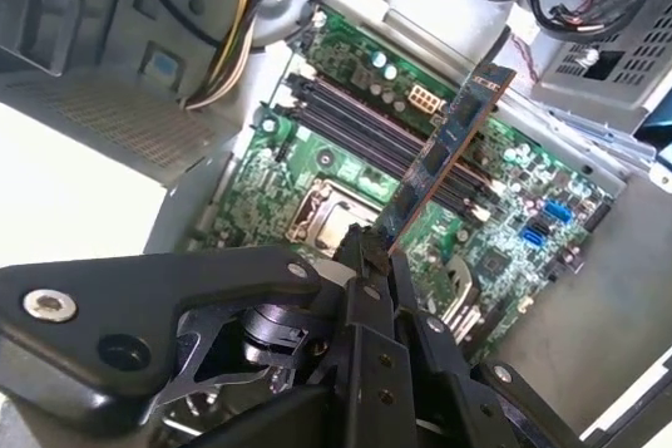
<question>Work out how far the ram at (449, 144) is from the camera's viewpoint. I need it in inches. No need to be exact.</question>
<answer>6in</answer>
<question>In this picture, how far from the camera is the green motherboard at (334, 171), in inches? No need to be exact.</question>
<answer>14in</answer>
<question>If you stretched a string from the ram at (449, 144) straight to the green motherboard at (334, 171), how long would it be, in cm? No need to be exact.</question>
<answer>20cm</answer>
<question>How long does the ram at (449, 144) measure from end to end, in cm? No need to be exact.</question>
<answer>6cm</answer>
